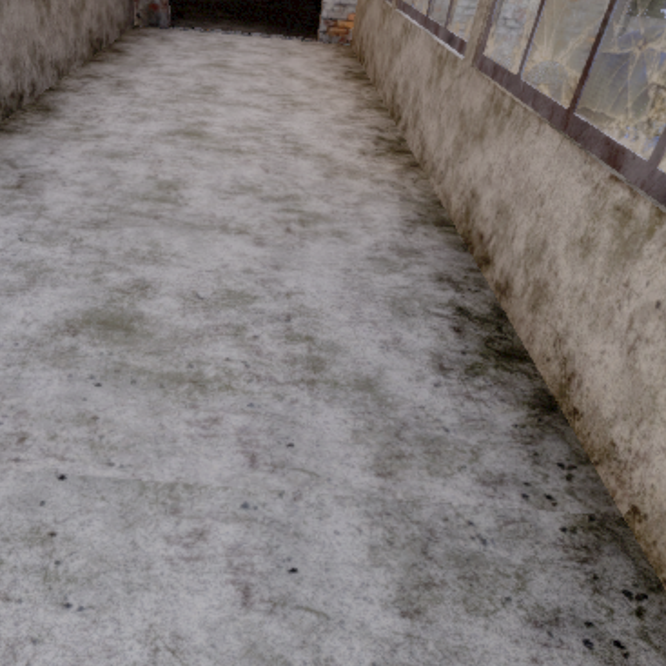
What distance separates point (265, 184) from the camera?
4.25 m

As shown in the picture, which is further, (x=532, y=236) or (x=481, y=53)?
(x=481, y=53)

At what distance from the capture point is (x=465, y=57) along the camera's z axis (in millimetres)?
4251

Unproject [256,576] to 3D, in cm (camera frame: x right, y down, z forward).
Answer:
(-22, 69, 155)

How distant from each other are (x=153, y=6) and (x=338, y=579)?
1016 cm

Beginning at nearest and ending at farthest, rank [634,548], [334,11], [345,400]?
[634,548]
[345,400]
[334,11]

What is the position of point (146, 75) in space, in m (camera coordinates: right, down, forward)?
(-2.14, -2.85, 6.73)

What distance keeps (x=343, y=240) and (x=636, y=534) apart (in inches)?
88.1

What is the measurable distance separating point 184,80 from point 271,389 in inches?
218

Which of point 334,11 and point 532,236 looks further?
point 334,11

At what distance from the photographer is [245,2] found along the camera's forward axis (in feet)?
45.0

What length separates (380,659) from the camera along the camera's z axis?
4.63 ft

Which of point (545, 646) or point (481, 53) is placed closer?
point (545, 646)

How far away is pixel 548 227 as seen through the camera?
2.80 metres

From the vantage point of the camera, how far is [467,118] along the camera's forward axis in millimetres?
4059

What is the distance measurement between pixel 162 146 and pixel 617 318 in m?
3.70

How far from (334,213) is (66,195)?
1721 mm

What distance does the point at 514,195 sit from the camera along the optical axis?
10.5 ft

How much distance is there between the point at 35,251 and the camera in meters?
2.96

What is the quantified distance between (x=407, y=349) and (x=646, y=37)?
28.6 feet

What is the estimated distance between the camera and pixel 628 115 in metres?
8.93

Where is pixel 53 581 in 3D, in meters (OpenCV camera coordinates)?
(-0.76, 0.67, 1.41)

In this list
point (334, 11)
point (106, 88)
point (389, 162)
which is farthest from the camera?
point (334, 11)
